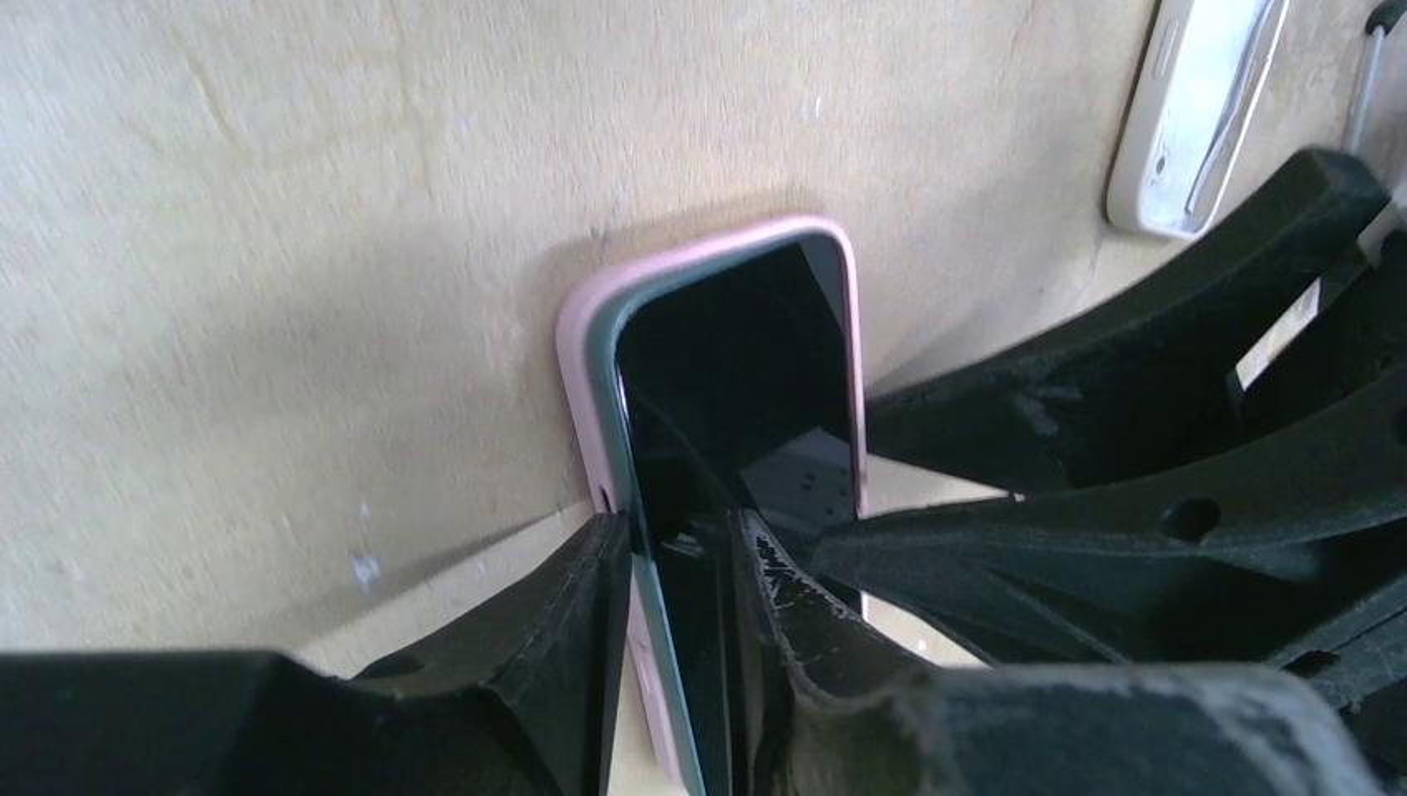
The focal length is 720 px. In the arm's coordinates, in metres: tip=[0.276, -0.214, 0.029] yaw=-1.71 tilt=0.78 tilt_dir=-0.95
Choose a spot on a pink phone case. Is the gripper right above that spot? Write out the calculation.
Pink phone case: at (581, 357)
Spot straight below the gripper: (657, 511)
Offset right in the picture ≈ -0.013 m
Offset up in the picture ≈ 0.036 m
Picture right, in the arm's axes = (cos(yaw), sin(yaw)) = (cos(-1.71), sin(-1.71)) = (-0.139, -0.990)
Picture up, in the arm's axes = (-sin(yaw), cos(yaw)) = (0.990, -0.139)
Move = offset right · picture right + offset up · picture up = -0.013 · (-0.139, -0.990) + 0.036 · (0.990, -0.139) = (0.037, 0.008) m
Goal = tip + move = (0.276, -0.214) + (0.037, 0.008) = (0.313, -0.206) m
Length of the move = √(0.037² + 0.008²) = 0.038 m
Lined up (within 0.02 m)? 0.038 ≥ 0.02, so no
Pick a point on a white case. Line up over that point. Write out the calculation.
White case: at (1195, 108)
Spot straight below the gripper: (657, 511)
Offset right in the picture ≈ 0.244 m
Offset up in the picture ≈ 0.094 m
Picture right, in the arm's axes = (cos(yaw), sin(yaw)) = (cos(-1.71), sin(-1.71)) = (-0.139, -0.990)
Picture up, in the arm's axes = (-sin(yaw), cos(yaw)) = (0.990, -0.139)
Move = offset right · picture right + offset up · picture up = 0.244 · (-0.139, -0.990) + 0.094 · (0.990, -0.139) = (0.059, -0.255) m
Goal = tip + move = (0.276, -0.214) + (0.059, -0.255) = (0.335, -0.469) m
Length of the move = √(0.059² + (-0.255)²) = 0.262 m
Lined up already (within 0.02 m)? 0.262 ≥ 0.02, so no
